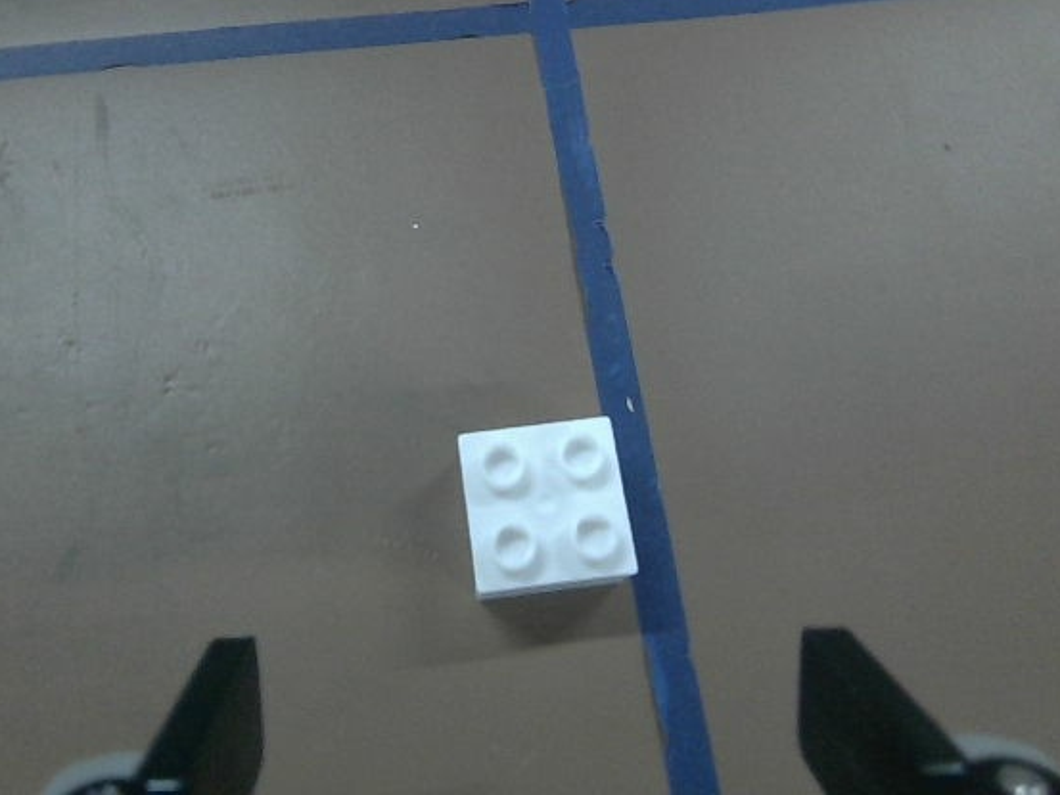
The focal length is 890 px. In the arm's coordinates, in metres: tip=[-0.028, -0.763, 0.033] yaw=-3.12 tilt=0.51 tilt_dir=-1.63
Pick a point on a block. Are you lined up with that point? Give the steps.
Block: pixel (541, 483)
Spot straight below the gripper: (510, 663)
Error right in the image ≈ 0.006 m
Error up in the image ≈ 0.033 m
Image right, in the arm's axes = (cos(yaw), sin(yaw)) = (cos(-3.12), sin(-3.12)) = (-1.000, -0.022)
Image up, in the arm's axes = (-sin(yaw), cos(yaw)) = (0.022, -1.000)
Move = error right × image right + error up × image up = 0.006 × (-1.000, -0.022) + 0.033 × (0.022, -1.000) = (-0.005, -0.033) m
Target = tip + move = (-0.028, -0.763) + (-0.005, -0.033) = (-0.033, -0.796) m
Length of the move = √((-0.005)² + (-0.033)²) = 0.033 m
Lined up (within 0.02 m)? 0.033 ≥ 0.02, so no
